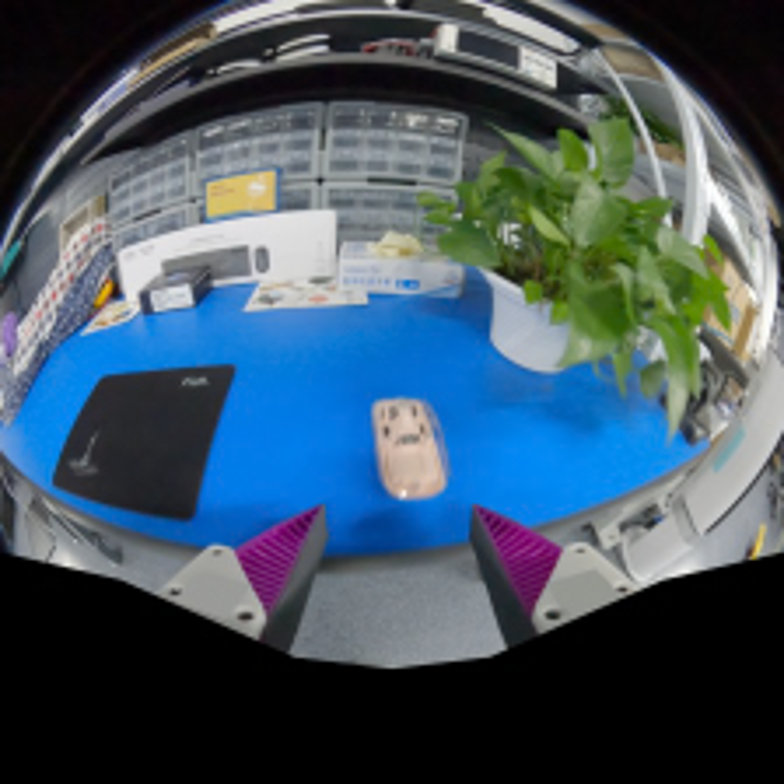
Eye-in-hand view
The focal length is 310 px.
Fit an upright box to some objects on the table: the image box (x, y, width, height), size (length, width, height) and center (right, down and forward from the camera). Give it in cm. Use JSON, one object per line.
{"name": "beige computer mouse", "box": [371, 399, 77, 101], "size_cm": [9.9, 5.8, 1.8], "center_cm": [1.4, 4.7, 26.4]}

